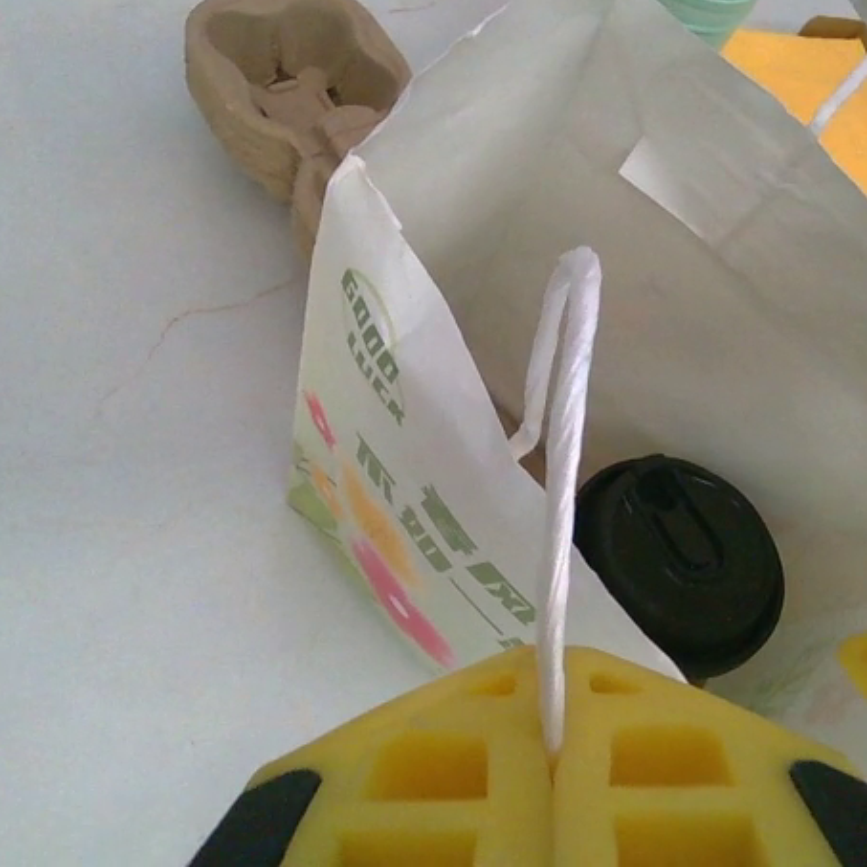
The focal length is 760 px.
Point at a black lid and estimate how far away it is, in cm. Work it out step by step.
Location: (670, 536)
Edge pixels: (611, 465), (760, 644)
Apparent span = √((760 − 611)² + (644 − 465)²) = 233 px
Physical span ≈ 8.5 cm
Distance from the camera = focal length × physical span / apparent span = 760 × 8.5 / 233 = 27.7 cm
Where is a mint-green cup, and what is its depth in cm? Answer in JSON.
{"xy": [714, 20], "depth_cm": 43.2}
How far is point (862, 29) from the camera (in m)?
0.659
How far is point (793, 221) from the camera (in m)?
0.218
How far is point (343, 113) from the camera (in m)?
0.391
